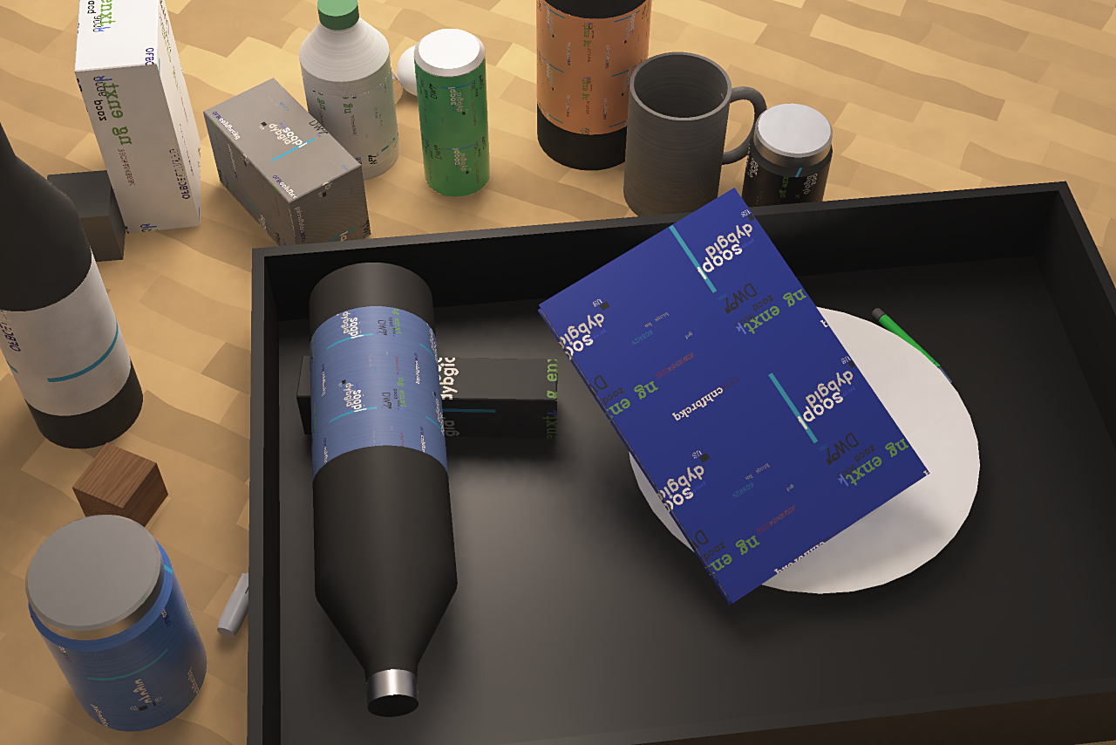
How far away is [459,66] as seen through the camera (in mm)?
1075

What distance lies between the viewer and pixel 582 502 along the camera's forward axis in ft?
3.28

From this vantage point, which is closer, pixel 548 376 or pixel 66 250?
pixel 66 250

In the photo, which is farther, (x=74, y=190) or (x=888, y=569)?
(x=74, y=190)

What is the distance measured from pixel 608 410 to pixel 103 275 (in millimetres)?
433

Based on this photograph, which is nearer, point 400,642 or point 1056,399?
point 400,642

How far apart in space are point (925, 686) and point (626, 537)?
214 mm

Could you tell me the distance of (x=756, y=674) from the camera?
3.030 feet

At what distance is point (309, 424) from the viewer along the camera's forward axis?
3.356 ft

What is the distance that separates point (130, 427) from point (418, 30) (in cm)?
46.9

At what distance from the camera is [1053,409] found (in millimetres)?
1051

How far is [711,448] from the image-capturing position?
948 mm

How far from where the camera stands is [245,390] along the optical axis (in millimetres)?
1061

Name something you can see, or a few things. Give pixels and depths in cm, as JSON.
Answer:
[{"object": "can", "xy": [452, 112], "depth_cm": 110.2}, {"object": "box", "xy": [287, 168], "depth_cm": 109.0}]

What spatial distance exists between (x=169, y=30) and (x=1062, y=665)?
2.557ft

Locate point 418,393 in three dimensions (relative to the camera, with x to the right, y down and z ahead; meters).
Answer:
(-0.091, 0.013, 0.961)

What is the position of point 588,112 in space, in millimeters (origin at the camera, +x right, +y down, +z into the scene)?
(24, -204, 1149)

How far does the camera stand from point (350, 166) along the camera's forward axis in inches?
42.98
